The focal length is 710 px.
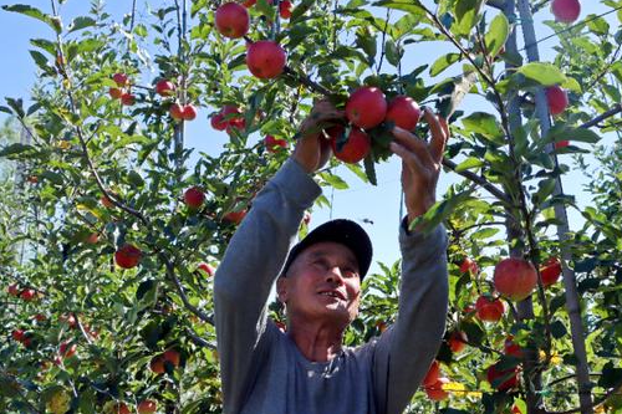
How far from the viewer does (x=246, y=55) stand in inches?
63.3

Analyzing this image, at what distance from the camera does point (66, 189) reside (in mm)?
2638

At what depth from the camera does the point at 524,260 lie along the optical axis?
159cm

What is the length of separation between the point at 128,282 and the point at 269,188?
3.82ft

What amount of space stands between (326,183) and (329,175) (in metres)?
0.09

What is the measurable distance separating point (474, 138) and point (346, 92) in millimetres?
360

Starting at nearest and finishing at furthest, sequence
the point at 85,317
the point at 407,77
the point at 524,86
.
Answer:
1. the point at 524,86
2. the point at 407,77
3. the point at 85,317

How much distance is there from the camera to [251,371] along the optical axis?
1.69 metres

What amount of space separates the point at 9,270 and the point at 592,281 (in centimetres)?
375

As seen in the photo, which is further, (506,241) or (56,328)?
(56,328)

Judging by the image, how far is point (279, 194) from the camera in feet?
5.35

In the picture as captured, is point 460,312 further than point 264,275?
Yes

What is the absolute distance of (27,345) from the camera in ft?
11.7

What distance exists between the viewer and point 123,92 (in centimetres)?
357

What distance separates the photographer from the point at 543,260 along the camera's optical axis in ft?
5.73

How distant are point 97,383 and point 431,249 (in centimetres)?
155

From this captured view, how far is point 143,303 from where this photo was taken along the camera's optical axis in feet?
7.89

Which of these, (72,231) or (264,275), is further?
(72,231)

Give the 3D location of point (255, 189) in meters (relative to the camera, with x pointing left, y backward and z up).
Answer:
(0.20, -2.59, 0.06)

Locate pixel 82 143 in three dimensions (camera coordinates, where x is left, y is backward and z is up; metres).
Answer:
(0.76, -2.41, 0.21)

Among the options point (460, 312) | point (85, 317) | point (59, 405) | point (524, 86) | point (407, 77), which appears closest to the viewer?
point (524, 86)

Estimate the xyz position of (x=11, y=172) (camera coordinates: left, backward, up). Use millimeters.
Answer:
(1997, -4855, 234)

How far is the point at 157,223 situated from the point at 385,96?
1.25 metres
